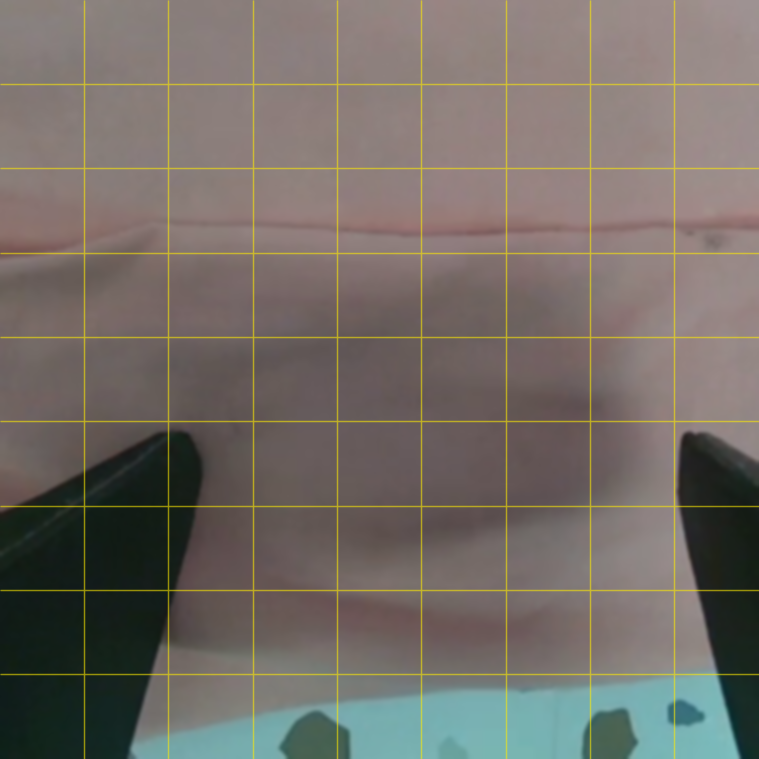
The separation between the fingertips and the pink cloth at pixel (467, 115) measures 2.4in.
